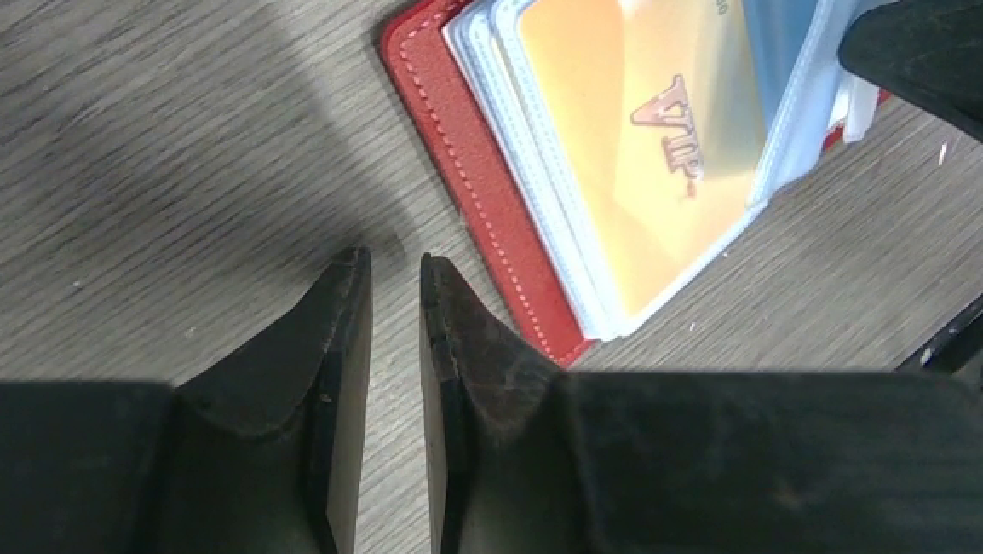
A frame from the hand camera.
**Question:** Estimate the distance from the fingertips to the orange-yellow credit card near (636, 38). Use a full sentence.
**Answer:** Distance from the claw tips to the orange-yellow credit card near (636, 38) is estimated at 7 cm.

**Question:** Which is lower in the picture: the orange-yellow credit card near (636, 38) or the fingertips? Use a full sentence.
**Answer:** The fingertips are lower in the picture.

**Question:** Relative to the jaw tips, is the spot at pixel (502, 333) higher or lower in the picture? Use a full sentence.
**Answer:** In the picture, the spot at pixel (502, 333) appears lower than the jaw tips.

